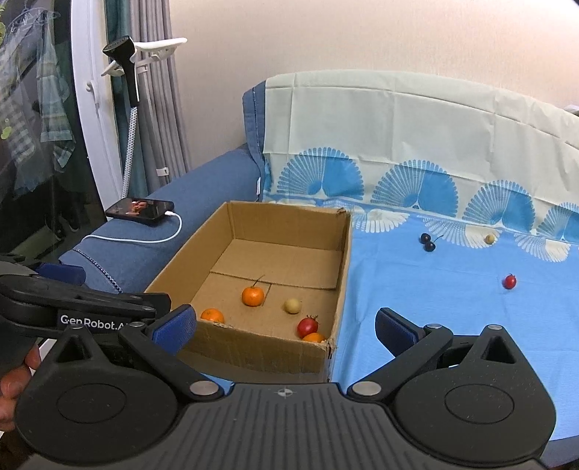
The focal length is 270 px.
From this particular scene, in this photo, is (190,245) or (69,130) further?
(69,130)

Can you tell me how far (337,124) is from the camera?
77.1 centimetres

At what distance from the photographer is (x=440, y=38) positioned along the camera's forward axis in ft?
2.100

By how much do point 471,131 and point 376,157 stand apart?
1.028 feet

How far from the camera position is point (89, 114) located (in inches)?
34.99

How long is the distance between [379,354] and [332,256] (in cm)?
24.8

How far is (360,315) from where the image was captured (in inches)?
18.90

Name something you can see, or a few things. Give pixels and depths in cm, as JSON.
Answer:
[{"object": "red fruit", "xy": [510, 281], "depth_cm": 48.1}, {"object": "blue sheet", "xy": [417, 291], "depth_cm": 52.5}]

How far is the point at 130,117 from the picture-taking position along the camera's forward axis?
0.836 metres

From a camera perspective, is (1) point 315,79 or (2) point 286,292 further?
(1) point 315,79

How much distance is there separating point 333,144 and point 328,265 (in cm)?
40.5

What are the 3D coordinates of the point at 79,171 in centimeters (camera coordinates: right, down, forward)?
(-114.7, -36.0, 116.3)

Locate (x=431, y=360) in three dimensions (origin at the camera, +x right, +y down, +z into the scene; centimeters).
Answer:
(4.2, 3.7, 6.8)

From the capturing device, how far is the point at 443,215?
2.473 ft

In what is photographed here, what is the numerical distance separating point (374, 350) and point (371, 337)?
2.8 cm

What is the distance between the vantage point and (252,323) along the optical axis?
45.0 centimetres

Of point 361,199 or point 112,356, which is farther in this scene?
point 361,199

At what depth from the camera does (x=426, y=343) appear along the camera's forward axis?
75 millimetres
